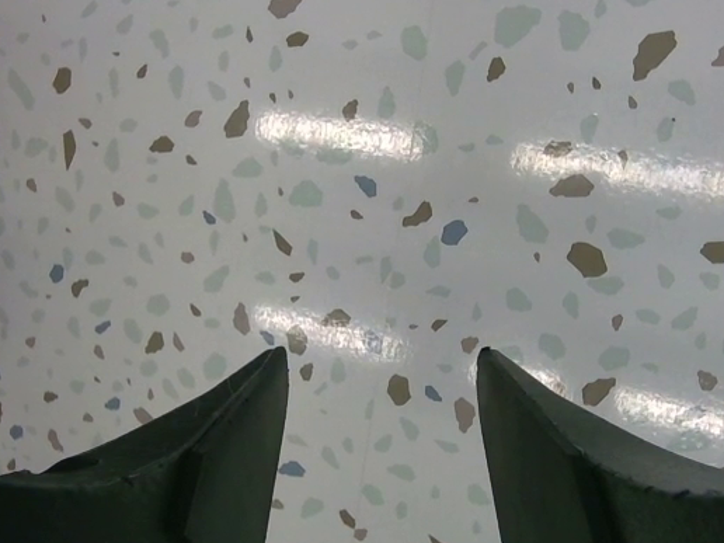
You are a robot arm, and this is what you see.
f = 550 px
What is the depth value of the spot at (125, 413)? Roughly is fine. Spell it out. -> forty-one centimetres
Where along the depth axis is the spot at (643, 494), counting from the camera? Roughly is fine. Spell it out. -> five centimetres
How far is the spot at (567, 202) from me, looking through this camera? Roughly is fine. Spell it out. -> twenty-eight centimetres
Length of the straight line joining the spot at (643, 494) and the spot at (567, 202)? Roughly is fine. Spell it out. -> twenty-five centimetres
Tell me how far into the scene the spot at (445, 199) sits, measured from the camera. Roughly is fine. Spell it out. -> thirty centimetres
